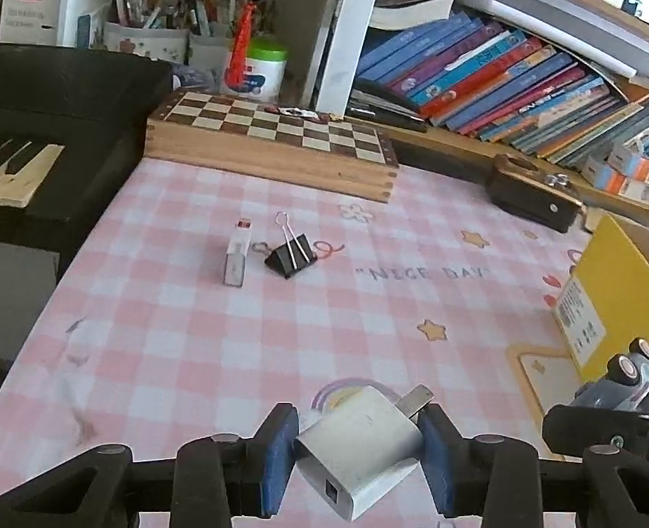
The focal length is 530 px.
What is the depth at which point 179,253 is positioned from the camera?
0.433 metres

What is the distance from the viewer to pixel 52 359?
0.302 meters

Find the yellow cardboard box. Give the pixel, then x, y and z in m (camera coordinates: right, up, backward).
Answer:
(641,302), at (0.245, -0.028, -0.353)

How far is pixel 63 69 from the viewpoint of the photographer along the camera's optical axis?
1.982ft

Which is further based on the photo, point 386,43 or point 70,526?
point 386,43

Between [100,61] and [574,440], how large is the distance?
70.5 centimetres

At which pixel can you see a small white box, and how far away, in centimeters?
(238, 260), 40.0 centimeters

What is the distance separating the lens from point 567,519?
0.285m

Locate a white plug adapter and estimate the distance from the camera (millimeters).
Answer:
(360, 460), 127 millimeters

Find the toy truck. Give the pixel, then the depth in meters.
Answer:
[634, 383], 0.171 meters

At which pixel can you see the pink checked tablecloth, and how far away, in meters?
(206,331), 0.362 meters

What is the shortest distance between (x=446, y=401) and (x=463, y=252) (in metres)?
0.236

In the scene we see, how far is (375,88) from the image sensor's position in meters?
0.732

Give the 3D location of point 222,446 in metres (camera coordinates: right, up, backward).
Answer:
(-0.021, -0.037, -0.102)

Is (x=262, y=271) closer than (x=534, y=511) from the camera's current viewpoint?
No

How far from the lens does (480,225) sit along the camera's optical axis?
0.628 meters

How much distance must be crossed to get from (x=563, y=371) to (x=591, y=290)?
0.257ft

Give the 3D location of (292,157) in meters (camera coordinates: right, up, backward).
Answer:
(-0.036, 0.118, -0.574)

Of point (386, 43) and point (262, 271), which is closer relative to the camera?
point (262, 271)

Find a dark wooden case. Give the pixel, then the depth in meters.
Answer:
[536,194], 0.665 meters

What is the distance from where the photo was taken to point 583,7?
25.59 inches

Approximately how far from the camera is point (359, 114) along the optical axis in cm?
72.9

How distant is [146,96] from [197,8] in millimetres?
289
